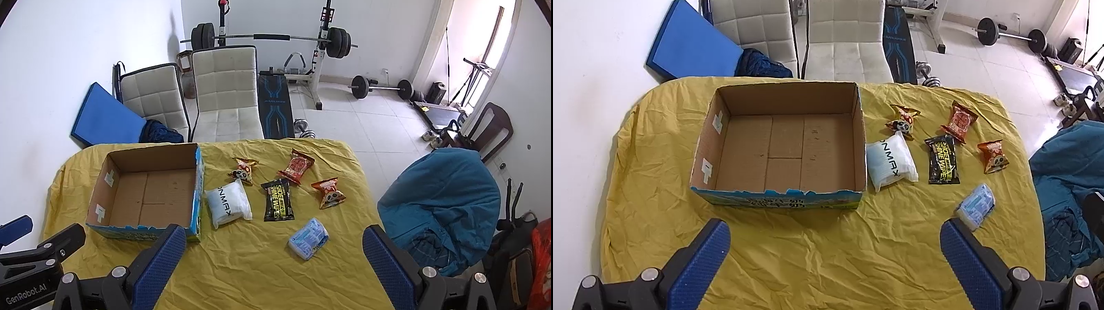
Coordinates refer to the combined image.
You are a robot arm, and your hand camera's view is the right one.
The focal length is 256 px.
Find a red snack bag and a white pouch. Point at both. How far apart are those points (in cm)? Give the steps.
Red snack bag: at (960, 121), depth ~ 63.2 cm
White pouch: at (892, 160), depth ~ 54.3 cm
Difference in the image plane ~ 24.0 cm
Depth difference = 63.2 - 54.3 = 8.9 cm
Total distance = sqrt(difference in the image plane**2 + depth difference**2) = sqrt(24.0**2 + 8.9**2) = 25.6 cm
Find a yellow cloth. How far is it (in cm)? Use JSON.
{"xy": [816, 257], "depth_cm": 47.9}
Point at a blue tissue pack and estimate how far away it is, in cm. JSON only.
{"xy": [977, 206], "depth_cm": 50.2}
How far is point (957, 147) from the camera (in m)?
0.62
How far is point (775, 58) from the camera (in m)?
1.20
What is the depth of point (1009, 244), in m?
0.48
